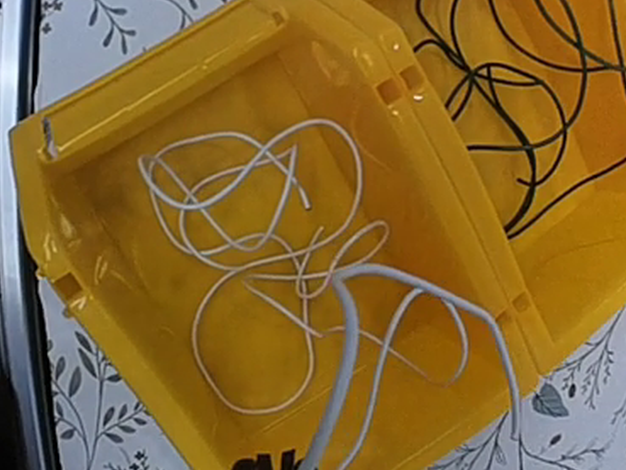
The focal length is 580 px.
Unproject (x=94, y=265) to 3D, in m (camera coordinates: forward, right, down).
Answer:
(0.175, -0.070, 0.011)

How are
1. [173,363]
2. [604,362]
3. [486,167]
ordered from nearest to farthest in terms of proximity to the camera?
[173,363], [486,167], [604,362]

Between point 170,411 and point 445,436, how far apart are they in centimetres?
9.6

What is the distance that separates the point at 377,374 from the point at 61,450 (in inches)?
5.80

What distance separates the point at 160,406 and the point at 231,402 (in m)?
0.079

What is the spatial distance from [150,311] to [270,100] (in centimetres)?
9.9

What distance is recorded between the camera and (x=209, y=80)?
20.3cm

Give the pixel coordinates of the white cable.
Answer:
(346, 358)

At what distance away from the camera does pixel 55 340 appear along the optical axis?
231 millimetres

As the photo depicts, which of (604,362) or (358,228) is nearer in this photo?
(358,228)

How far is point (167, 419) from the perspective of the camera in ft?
0.560

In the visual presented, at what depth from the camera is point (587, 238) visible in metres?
0.247

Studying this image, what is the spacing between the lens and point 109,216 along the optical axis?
22.6cm

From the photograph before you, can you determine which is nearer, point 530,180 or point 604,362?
point 530,180

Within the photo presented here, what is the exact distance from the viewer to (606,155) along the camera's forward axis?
25.9 cm

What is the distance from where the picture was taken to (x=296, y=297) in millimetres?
250

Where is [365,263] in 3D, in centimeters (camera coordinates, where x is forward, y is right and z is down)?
(25.2, 2.3, 1.3)

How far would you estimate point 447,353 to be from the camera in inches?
9.07
